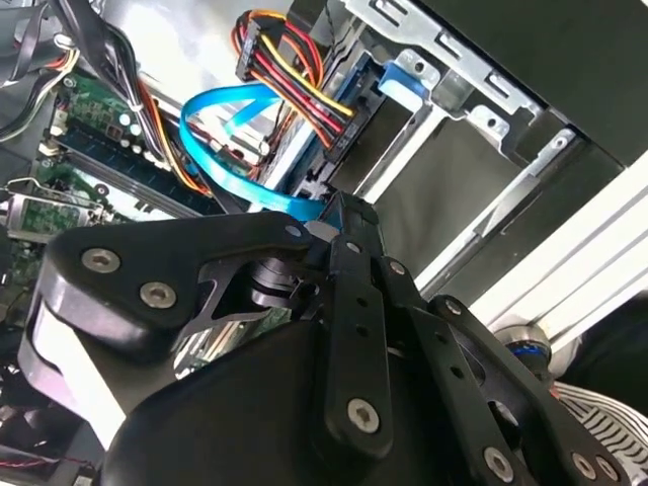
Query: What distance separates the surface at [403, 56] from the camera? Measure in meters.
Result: Around 0.138 meters.
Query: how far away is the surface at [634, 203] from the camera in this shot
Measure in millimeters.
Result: Around 348 millimeters.
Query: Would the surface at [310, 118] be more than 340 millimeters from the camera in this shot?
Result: No.
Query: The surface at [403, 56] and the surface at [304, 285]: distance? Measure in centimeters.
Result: Around 8.8 centimeters.
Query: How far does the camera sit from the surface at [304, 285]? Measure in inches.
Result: Around 4.2 inches.
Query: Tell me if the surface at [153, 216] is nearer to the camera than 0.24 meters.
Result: No.
